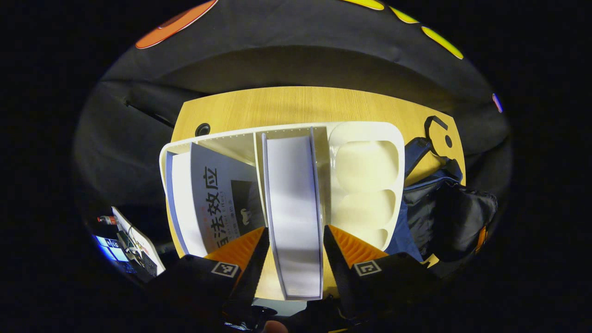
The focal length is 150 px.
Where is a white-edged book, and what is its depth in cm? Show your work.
Position in the image: (293, 208)
Endpoints: (267, 219), (320, 215)
Apparent size = √((320 − 267)² + (219 − 215)²) = 53 px
Real size ≈ 4.4 cm
Distance from the camera = focal length × real size ÷ apparent size = 150 × 4.4 ÷ 53 = 12.5 cm
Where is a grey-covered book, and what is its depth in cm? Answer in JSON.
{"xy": [222, 194], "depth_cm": 13.2}
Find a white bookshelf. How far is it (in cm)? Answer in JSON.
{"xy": [365, 133], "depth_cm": 14.6}
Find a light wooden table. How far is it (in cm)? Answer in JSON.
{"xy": [277, 104], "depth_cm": 34.9}
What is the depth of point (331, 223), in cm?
16.1
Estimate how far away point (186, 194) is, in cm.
9.0
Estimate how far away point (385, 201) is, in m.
0.162
